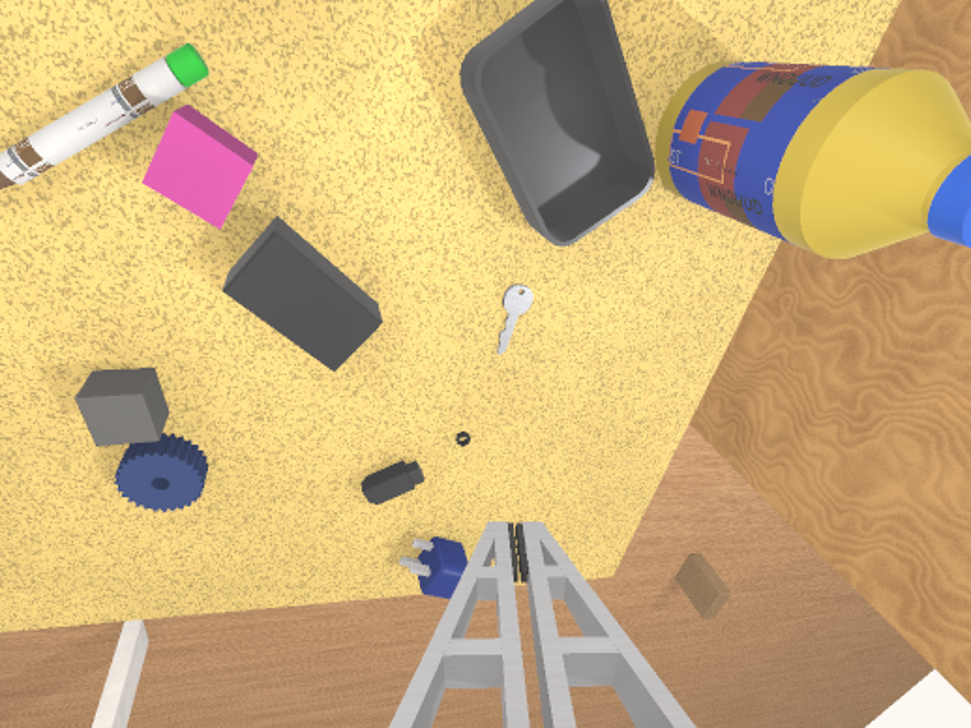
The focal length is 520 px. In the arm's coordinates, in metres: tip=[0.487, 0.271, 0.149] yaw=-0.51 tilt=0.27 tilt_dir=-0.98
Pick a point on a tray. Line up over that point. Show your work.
Tray: pixel (561, 113)
Spot straight below the gripper: (393, 246)
Error right in the picture ≈ 0.094 m
Error up in the picture ≈ 0.062 m
Picture right, in the arm's axes = (cos(yaw), sin(yaw)) = (cos(-0.51), sin(-0.51)) = (0.873, -0.488)
Picture up, in the arm's axes = (-sin(yaw), cos(yaw)) = (0.488, 0.873)
Move = error right · picture right + error up · picture up = 0.094 · (0.873, -0.488) + 0.062 · (0.488, 0.873) = (0.112, 0.008) m
Goal = tip + move = (0.487, 0.271) + (0.112, 0.008) = (0.599, 0.279) m
Length of the move = √(0.112² + 0.008²) = 0.112 m
Lined up before moving (within 0.02 m)? 0.112 ≥ 0.02, so no
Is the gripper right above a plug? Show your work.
Plug: pixel (392, 481)
Spot straight below the gripper: (393, 246)
Error right in the picture ≈ -0.019 m
Error up in the picture ≈ -0.158 m
Picture right, in the arm's axes = (cos(yaw), sin(yaw)) = (cos(-0.51), sin(-0.51)) = (0.873, -0.488)
Picture up, in the arm's axes = (-sin(yaw), cos(yaw)) = (0.488, 0.873)
Move = error right · picture right + error up · picture up = -0.019 · (0.873, -0.488) + (-0.158) · (0.488, 0.873) = (-0.094, -0.129) m
Goal = tip + move = (0.487, 0.271) + (-0.094, -0.129) = (0.393, 0.142) m
Length of the move = √((-0.094)² + (-0.129)²) = 0.160 m
Lined up (within 0.02 m)? 0.160 ≥ 0.02, so no
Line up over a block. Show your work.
Block: pixel (302, 295)
Spot straight below the gripper: (393, 246)
Error right in the picture ≈ -0.052 m
Error up in the picture ≈ -0.012 m
Picture right, in the arm's axes = (cos(yaw), sin(yaw)) = (cos(-0.51), sin(-0.51)) = (0.873, -0.488)
Picture up, in the arm's axes = (-sin(yaw), cos(yaw)) = (0.488, 0.873)
Move = error right · picture right + error up · picture up = -0.052 · (0.873, -0.488) + (-0.012) · (0.488, 0.873) = (-0.051, 0.015) m
Goal = tip + move = (0.487, 0.271) + (-0.051, 0.015) = (0.436, 0.286) m
Length of the move = √((-0.051)² + 0.015²) = 0.053 m
Lined up before moving (within 0.02 m)? 0.053 ≥ 0.02, so no
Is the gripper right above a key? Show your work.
Key: pixel (514, 310)
Spot straight below the gripper: (393, 246)
Error right in the picture ≈ 0.072 m
Error up in the picture ≈ -0.045 m
Picture right, in the arm's axes = (cos(yaw), sin(yaw)) = (cos(-0.51), sin(-0.51)) = (0.873, -0.488)
Picture up, in the arm's axes = (-sin(yaw), cos(yaw)) = (0.488, 0.873)
Move = error right · picture right + error up · picture up = 0.072 · (0.873, -0.488) + (-0.045) · (0.488, 0.873) = (0.041, -0.074) m
Goal = tip + move = (0.487, 0.271) + (0.041, -0.074) = (0.528, 0.197) m
Length of the move = √(0.041² + (-0.074)²) = 0.085 m
Lined up (within 0.02 m)? 0.085 ≥ 0.02, so no
